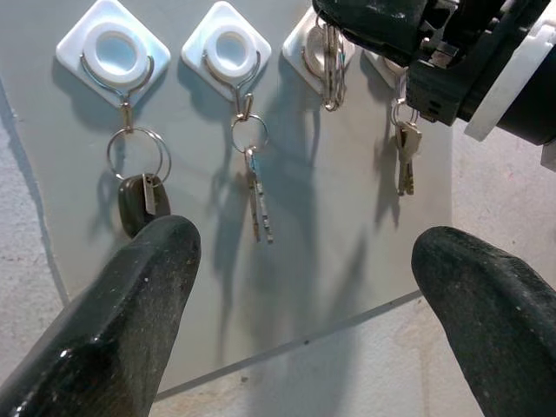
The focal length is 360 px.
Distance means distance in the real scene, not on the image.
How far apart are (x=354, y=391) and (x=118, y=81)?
0.305 m

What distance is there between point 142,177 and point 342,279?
0.558ft

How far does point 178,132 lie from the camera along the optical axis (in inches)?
7.94

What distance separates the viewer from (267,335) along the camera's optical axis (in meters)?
0.260

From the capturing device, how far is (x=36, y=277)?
191 mm

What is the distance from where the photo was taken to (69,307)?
0.064 metres

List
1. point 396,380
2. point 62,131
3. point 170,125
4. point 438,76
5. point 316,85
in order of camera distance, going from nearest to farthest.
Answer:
1. point 438,76
2. point 62,131
3. point 170,125
4. point 316,85
5. point 396,380

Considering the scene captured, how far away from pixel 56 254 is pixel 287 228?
138 millimetres

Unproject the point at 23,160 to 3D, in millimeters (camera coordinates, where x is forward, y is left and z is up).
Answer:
(175, 127, 23)

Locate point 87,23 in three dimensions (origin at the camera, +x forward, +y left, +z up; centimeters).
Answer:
(16.9, 9.2, 8.7)

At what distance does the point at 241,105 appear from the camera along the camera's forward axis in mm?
213

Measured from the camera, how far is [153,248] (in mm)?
76

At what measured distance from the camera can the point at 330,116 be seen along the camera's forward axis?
24.3cm

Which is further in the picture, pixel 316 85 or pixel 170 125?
pixel 316 85

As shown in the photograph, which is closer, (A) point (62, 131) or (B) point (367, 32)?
(B) point (367, 32)

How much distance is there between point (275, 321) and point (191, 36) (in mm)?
195

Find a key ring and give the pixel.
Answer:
(331, 62)

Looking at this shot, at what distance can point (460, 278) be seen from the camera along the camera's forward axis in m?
0.080
